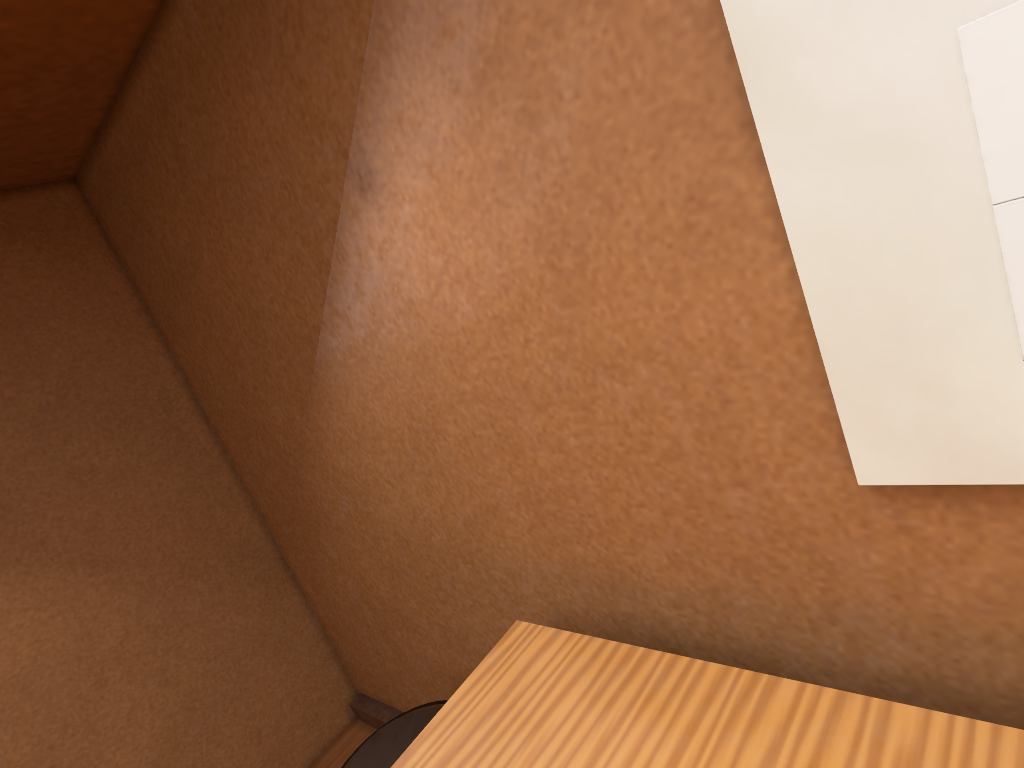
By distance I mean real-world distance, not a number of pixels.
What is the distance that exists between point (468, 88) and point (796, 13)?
54.4cm

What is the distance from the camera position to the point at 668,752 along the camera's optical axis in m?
0.89

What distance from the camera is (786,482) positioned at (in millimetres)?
958

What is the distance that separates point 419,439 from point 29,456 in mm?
1523

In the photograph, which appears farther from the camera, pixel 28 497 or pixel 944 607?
pixel 28 497

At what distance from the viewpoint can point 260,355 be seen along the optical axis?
1.92 metres

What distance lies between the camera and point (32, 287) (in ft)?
6.91

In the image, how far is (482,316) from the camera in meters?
1.22

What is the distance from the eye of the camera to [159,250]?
2056 millimetres

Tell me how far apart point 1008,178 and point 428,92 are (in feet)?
2.86

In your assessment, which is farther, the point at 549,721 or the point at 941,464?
the point at 549,721

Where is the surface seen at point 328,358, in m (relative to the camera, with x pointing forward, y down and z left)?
(1.669, -0.073, 0.525)

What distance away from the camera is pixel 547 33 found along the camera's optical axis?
2.903 feet

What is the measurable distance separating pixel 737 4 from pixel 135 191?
2024 millimetres

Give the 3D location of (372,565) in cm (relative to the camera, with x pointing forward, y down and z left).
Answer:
(208.2, 64.8, 49.8)

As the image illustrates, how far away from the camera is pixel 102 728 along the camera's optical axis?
2087mm

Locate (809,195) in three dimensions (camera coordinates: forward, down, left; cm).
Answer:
(71.0, -23.0, -36.3)

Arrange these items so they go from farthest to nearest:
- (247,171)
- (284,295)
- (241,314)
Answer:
(241,314), (284,295), (247,171)

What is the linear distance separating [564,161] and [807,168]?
38.7 cm

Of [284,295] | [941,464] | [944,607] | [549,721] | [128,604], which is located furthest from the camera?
[128,604]

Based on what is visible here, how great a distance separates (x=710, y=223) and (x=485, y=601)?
127.4 centimetres

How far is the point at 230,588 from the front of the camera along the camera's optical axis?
96.30 inches
